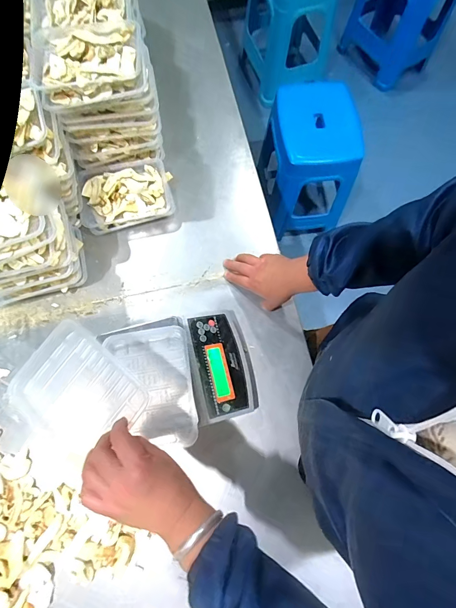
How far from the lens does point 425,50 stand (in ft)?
5.003

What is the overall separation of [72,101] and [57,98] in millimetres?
23

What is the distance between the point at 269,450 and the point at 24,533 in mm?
418

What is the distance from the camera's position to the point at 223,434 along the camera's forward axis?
1.937ft

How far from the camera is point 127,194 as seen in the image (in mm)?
691

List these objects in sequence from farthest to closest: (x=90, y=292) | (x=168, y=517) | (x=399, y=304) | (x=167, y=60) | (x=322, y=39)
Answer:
(x=322, y=39)
(x=167, y=60)
(x=90, y=292)
(x=168, y=517)
(x=399, y=304)

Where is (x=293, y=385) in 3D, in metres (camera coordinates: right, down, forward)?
(0.121, 0.153, 0.616)

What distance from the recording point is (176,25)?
0.873m

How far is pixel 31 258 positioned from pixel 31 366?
18.9cm

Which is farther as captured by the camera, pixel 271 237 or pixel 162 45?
pixel 162 45

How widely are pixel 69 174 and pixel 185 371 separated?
0.439m

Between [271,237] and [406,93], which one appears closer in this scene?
[271,237]

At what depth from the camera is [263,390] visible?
60.9 cm

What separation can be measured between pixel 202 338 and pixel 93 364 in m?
0.185

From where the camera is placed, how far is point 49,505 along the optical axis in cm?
54.9

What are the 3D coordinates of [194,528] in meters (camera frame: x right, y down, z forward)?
(-0.036, 0.243, 0.358)

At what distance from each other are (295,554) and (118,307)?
0.529 meters

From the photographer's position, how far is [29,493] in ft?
1.856

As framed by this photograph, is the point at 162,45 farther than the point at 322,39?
No

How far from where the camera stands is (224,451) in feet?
1.912

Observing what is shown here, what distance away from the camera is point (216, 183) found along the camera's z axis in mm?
737

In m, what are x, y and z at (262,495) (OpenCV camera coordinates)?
(0.058, 0.325, 0.559)

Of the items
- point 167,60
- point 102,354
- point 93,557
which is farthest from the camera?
point 167,60
